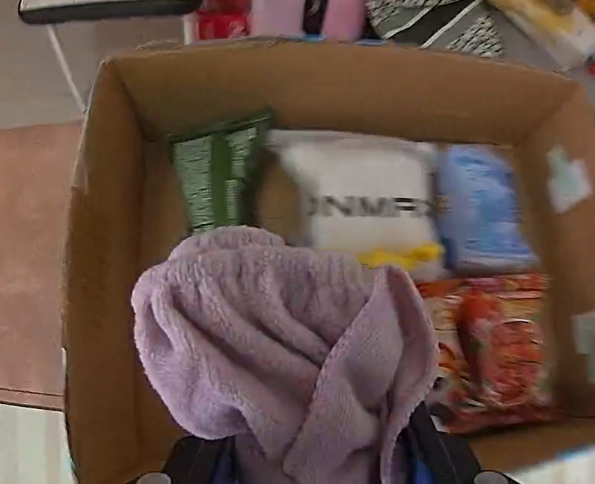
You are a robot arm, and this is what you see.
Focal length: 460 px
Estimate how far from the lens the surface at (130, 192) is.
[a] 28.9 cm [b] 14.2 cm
[a] 28.9 cm
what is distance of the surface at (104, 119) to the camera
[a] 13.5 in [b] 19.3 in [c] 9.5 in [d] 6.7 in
[c] 9.5 in
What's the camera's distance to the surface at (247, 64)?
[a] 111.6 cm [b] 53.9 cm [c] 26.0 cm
[c] 26.0 cm
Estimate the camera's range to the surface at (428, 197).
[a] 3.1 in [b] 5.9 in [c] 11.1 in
[c] 11.1 in
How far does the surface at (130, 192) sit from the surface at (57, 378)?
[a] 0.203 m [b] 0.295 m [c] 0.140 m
[c] 0.140 m
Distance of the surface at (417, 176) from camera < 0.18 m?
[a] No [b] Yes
[a] No
